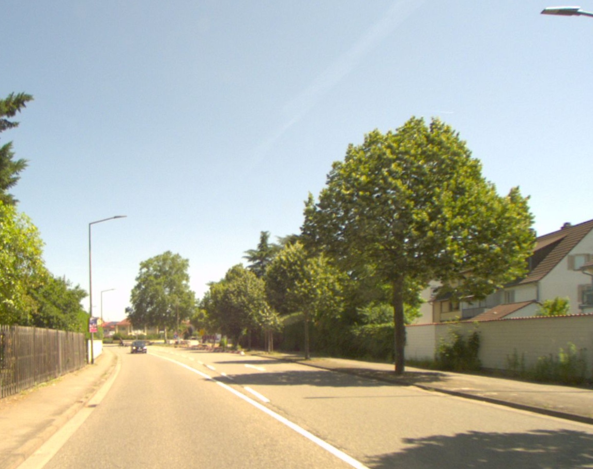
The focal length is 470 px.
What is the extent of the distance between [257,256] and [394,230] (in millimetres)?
59387

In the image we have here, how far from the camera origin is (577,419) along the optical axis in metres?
10.9

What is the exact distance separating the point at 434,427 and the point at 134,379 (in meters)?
12.0

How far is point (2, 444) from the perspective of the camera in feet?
19.2

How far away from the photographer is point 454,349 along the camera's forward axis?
2114cm

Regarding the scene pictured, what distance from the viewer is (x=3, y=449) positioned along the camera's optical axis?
5566mm

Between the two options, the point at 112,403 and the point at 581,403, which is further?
the point at 581,403

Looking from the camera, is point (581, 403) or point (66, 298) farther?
point (66, 298)

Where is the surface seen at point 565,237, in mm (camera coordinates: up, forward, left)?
(-1107, 53368, -23470)

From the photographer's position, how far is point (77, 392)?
12519 mm

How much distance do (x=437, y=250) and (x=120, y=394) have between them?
9992mm

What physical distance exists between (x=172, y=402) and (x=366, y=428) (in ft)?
15.6

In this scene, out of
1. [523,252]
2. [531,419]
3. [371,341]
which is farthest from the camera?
[371,341]

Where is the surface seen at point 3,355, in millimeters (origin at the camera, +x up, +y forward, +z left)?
(-2718, 9754, 7014)

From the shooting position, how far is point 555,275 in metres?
47.6

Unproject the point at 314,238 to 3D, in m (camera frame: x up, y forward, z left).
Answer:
(-0.18, 17.52, -0.43)

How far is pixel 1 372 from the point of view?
9503 mm

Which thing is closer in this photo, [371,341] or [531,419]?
[531,419]

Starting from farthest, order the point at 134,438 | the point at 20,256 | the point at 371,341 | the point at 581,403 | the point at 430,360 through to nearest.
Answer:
the point at 371,341 → the point at 430,360 → the point at 581,403 → the point at 20,256 → the point at 134,438

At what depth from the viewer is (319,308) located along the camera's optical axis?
27539 mm

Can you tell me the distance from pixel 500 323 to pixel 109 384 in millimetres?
31676

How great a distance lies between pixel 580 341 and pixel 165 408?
11558 millimetres

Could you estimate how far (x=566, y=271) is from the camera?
4751 centimetres
